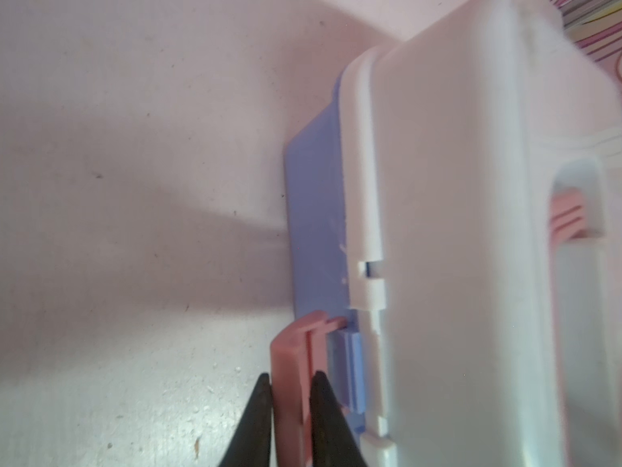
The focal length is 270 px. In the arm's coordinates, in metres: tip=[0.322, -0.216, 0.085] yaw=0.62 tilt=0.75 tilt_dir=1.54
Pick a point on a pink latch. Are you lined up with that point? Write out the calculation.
Pink latch: pixel (286, 354)
Spot straight below the gripper: (287, 393)
Gap right in the picture ~ -0.001 m
Gap up in the picture ~ 0.013 m
Picture right, in the arm's axes = (cos(yaw), sin(yaw)) = (cos(0.62), sin(0.62)) = (0.814, 0.581)
Picture up, in the arm's axes = (-sin(yaw), cos(yaw)) = (-0.581, 0.814)
Move = gap right * picture right + gap up * picture up = -0.001 * (0.814, 0.581) + 0.013 * (-0.581, 0.814) = (-0.008, 0.010) m
New position = tip + move = (0.322, -0.216) + (-0.008, 0.010) = (0.314, -0.206) m
Length of the move = sqrt((-0.008)**2 + 0.010**2) = 0.013 m
Lined up (within 0.02 m)? 0.013 < 0.02, so yes
